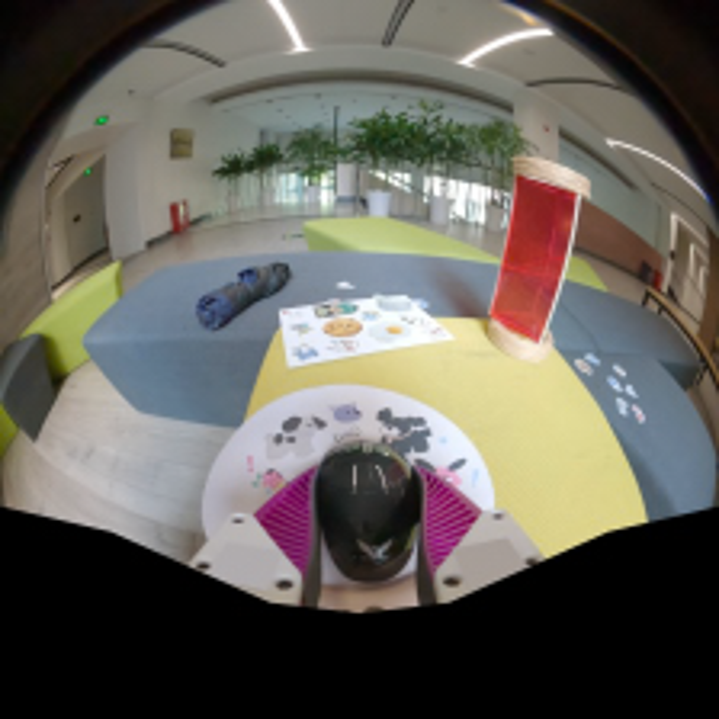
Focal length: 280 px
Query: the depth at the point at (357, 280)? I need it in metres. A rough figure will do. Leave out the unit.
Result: 0.62
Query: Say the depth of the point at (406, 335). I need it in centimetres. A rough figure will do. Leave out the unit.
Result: 36
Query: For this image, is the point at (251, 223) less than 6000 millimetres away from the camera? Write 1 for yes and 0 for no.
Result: 1
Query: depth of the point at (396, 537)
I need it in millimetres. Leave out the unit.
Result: 111
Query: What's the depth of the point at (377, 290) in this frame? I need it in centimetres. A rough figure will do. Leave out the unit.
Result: 58
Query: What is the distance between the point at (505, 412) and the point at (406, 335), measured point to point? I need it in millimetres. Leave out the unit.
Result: 160
